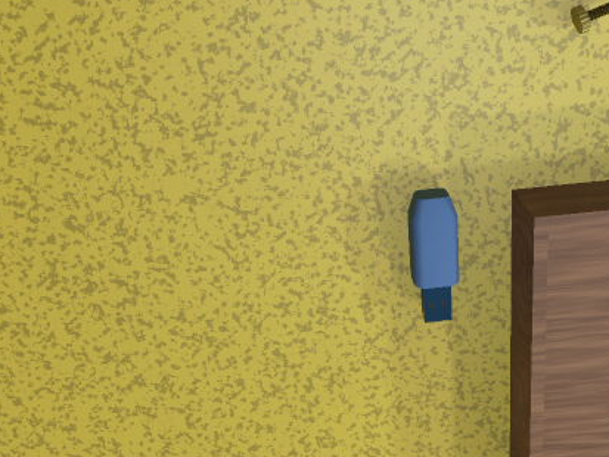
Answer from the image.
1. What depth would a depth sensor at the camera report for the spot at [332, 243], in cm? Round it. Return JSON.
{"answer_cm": 23}
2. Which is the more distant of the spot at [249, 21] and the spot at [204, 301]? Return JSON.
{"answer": "spot at [204, 301]"}
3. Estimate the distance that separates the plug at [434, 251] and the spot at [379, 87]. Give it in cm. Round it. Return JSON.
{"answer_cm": 5}
